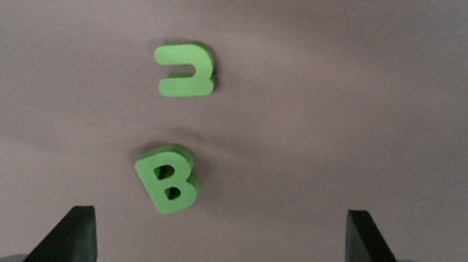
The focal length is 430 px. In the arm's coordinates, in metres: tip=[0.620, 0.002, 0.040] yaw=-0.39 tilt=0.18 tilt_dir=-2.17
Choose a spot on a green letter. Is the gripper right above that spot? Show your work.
Green letter: pixel (165, 166)
Spot straight below the gripper: (229, 176)
Error right in the picture ≈ -0.030 m
Error up in the picture ≈ 0.005 m
Picture right, in the arm's axes = (cos(yaw), sin(yaw)) = (cos(-0.39), sin(-0.39)) = (0.925, -0.380)
Picture up, in the arm's axes = (-sin(yaw), cos(yaw)) = (0.380, 0.925)
Move = error right * picture right + error up * picture up = -0.030 * (0.925, -0.380) + 0.005 * (0.380, 0.925) = (-0.026, 0.016) m
Goal = tip + move = (0.620, 0.002) + (-0.026, 0.016) = (0.594, 0.018) m
Length of the move = sqrt((-0.026)^2 + 0.016^2) = 0.031 m
Lined up (within 0.02 m)? 0.031 >= 0.02, so no
